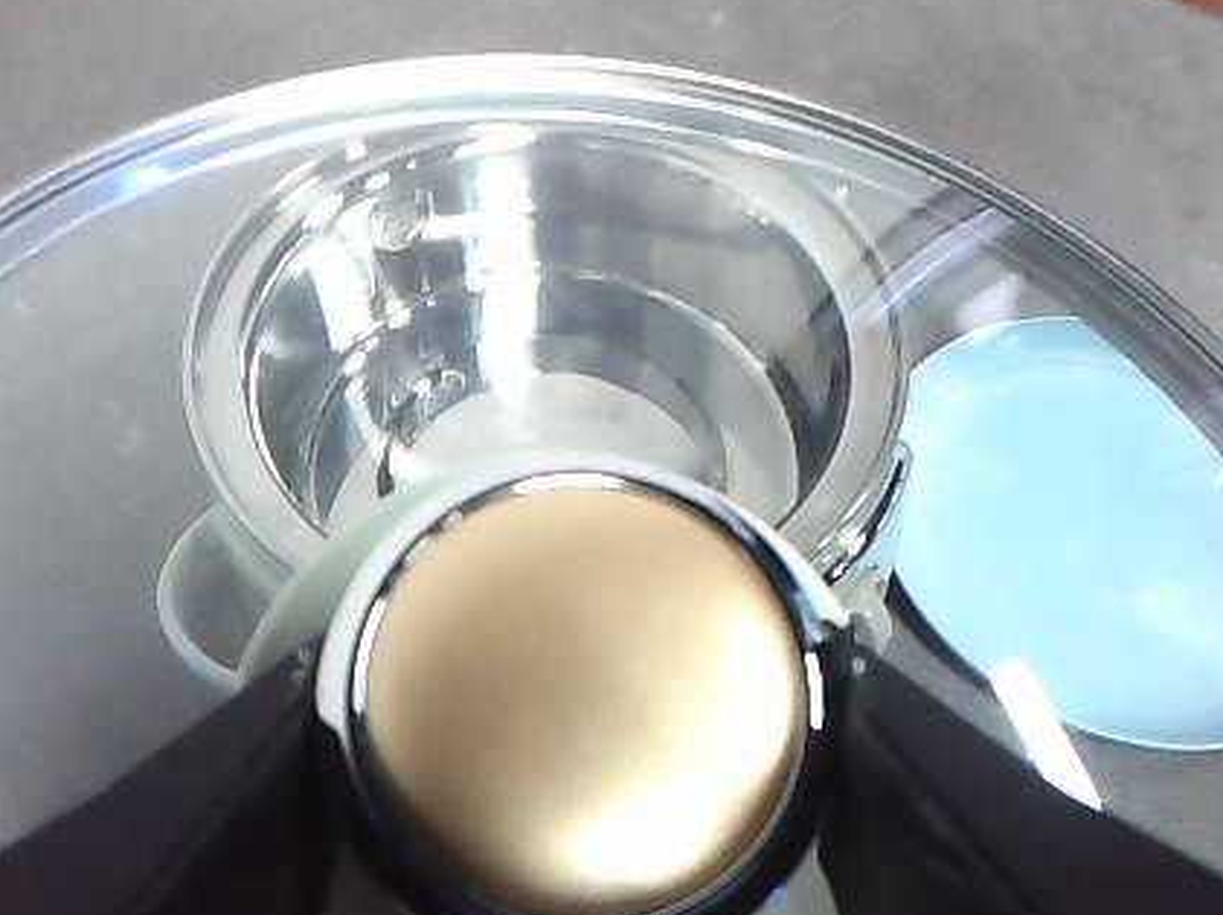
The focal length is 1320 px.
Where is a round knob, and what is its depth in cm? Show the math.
Pixel: (585, 704)
Opposite edges: (364, 705), (806, 705)
Apparent size = 806 - 364 = 442 px
Actual size ≈ 3.6 cm
Distance = focal length · actual size / apparent size = 1320 · 3.6 / 442 = 10.8 cm
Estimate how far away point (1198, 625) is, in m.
0.515
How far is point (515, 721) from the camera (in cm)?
10.4
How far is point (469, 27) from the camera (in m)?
0.728
